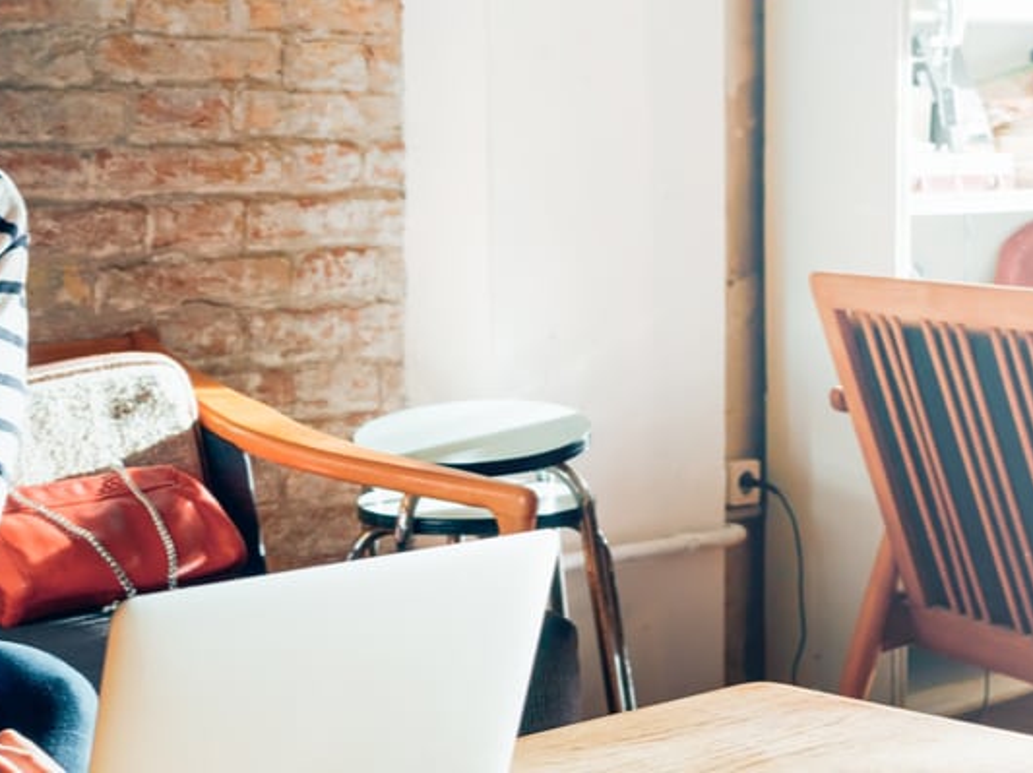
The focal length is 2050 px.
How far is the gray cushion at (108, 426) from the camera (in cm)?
253.9
